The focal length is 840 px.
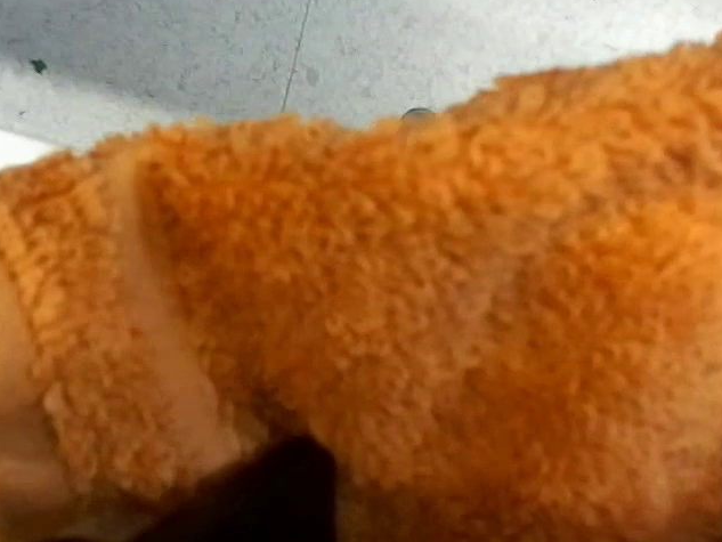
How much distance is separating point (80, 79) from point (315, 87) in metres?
0.194

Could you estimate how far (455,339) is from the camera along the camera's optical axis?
0.114m

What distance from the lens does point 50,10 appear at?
69.5 cm

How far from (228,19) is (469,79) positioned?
0.692 ft

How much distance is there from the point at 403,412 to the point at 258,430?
0.073 ft

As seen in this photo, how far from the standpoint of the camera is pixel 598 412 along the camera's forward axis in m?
0.112

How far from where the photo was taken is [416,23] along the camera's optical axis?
72.9cm

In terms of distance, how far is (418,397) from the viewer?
11.5 cm

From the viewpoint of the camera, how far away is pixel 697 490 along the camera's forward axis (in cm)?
10.3

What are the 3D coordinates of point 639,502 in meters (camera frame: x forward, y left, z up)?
(0.113, -0.038, -0.031)

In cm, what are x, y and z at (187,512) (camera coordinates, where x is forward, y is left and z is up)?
(10.4, 2.2, -3.1)

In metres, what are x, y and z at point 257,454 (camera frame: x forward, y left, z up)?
(0.119, 0.015, -0.026)

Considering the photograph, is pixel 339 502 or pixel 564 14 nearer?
pixel 339 502

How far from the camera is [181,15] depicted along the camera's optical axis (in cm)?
70.4

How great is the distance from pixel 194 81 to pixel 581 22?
33.9cm

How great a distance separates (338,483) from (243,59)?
635mm

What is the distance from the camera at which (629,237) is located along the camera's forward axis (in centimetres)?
11.0

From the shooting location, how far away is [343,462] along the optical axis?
11.7 centimetres

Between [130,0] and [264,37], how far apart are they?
0.112 meters
